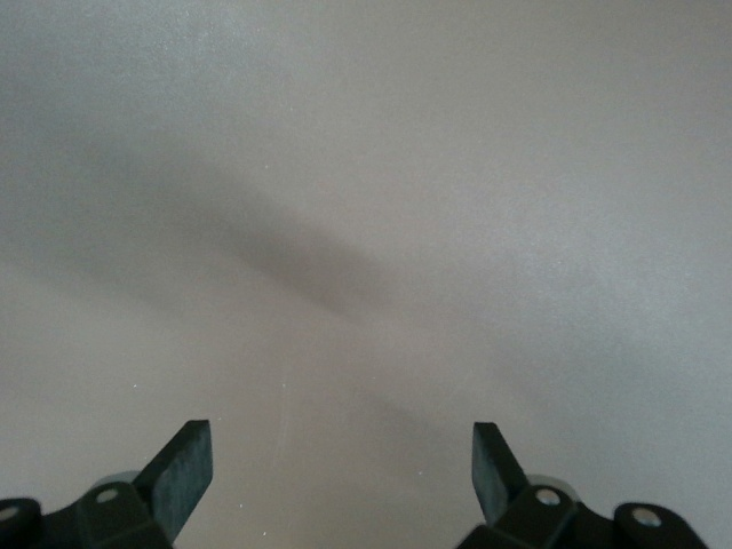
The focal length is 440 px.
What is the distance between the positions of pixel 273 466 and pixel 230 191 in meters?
0.168

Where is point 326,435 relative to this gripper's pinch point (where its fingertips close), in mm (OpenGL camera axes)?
(-16, -33, -106)

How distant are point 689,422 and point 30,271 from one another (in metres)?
0.398

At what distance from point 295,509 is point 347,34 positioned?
278 millimetres

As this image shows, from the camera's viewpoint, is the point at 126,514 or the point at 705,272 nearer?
the point at 126,514

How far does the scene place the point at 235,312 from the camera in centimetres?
24.9

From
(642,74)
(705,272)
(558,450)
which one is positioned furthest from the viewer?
(558,450)

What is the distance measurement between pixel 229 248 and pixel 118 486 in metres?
0.148

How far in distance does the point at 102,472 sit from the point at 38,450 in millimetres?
39

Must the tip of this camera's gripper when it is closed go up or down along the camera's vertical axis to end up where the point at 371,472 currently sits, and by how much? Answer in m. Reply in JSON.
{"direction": "down", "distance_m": 0.059}

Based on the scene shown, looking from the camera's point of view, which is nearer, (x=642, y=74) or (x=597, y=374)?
(x=642, y=74)

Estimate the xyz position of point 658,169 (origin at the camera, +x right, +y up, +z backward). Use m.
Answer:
(0.155, 0.059, -0.236)

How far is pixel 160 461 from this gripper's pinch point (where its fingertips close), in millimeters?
65

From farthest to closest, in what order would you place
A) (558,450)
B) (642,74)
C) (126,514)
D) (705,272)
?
1. (558,450)
2. (705,272)
3. (642,74)
4. (126,514)

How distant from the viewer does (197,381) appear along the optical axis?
259 millimetres

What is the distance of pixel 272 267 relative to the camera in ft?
0.797

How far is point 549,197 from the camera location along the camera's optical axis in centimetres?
23.8

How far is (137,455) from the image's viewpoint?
27.0 cm

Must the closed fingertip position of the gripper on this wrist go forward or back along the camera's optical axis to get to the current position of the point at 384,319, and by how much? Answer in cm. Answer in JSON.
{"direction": "forward", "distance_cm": 8.8}

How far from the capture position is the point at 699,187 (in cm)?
23.9

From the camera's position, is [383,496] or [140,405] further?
[383,496]

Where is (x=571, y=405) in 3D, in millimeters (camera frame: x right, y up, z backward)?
(124, -77, -270)

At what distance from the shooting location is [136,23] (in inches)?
8.33

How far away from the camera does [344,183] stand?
0.233 m

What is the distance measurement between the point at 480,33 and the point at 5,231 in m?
0.267

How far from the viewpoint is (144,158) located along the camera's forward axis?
227 millimetres

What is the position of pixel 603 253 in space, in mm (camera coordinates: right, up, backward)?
(131, 15, -247)
